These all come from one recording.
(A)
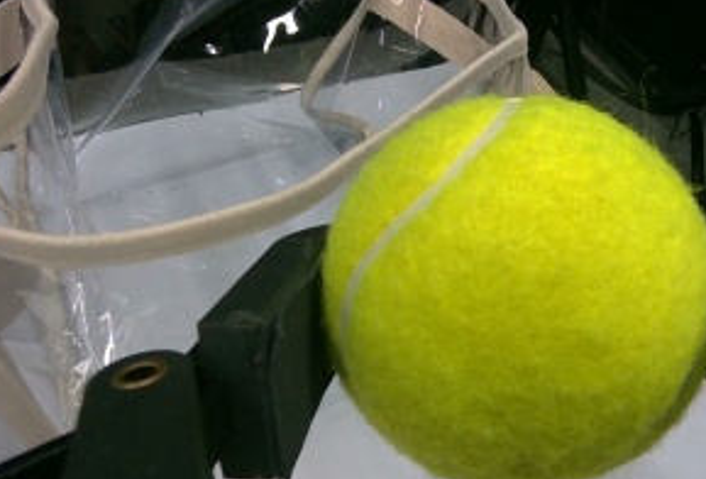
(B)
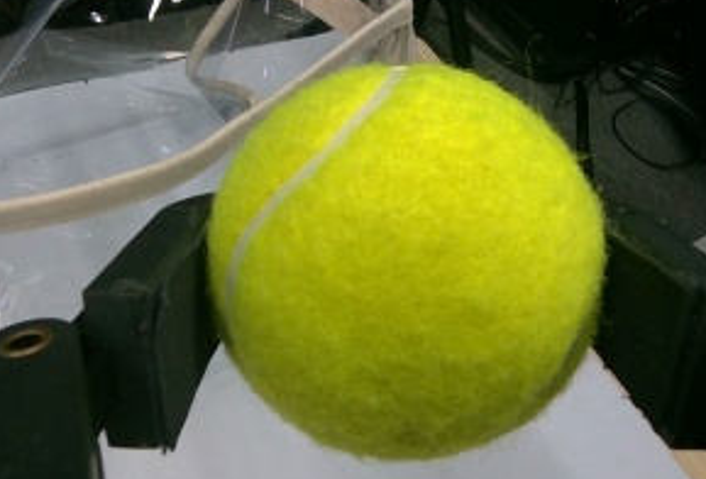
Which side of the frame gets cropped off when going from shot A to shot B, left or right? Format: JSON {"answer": "left"}
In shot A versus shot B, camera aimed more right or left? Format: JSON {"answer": "left"}
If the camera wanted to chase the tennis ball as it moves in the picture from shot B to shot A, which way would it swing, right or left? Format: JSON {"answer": "right"}
